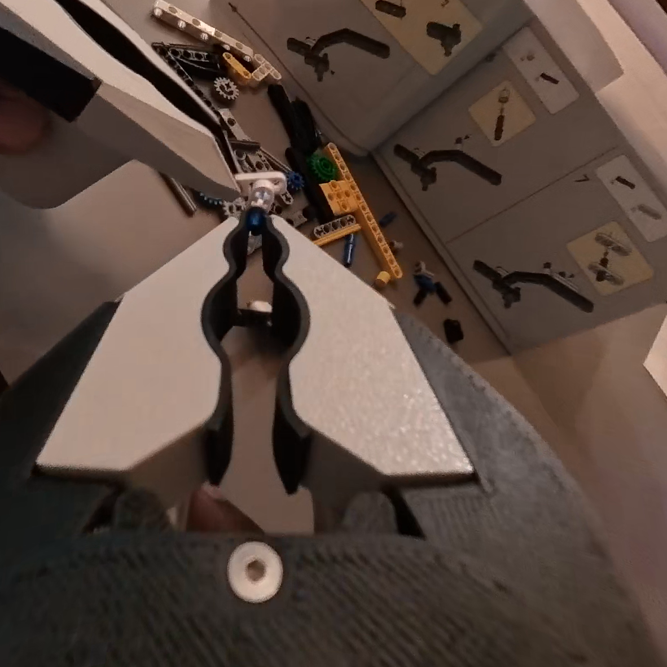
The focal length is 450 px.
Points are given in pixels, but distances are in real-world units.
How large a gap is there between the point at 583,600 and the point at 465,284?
0.303 meters

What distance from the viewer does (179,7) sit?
26.1 centimetres

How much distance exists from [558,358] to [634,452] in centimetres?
9.5

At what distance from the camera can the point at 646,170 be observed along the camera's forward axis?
283mm

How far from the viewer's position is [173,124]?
122 mm

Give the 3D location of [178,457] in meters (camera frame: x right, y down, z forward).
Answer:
(-0.024, 0.018, 0.068)

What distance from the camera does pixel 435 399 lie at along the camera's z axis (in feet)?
0.266

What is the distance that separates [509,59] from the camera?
0.909 ft

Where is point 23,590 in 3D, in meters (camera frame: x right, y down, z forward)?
(-0.033, 0.027, 0.049)

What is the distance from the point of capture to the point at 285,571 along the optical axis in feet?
0.182

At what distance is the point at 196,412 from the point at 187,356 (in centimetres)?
1.3

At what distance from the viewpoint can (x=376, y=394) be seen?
3.16 inches

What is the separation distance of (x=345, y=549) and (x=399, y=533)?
0.012 metres

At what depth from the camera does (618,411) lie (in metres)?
0.431

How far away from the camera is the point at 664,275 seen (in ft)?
1.003

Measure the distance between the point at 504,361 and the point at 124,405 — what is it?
0.325 metres

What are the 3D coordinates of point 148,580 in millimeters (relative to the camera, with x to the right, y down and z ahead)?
(-21, 26, 52)
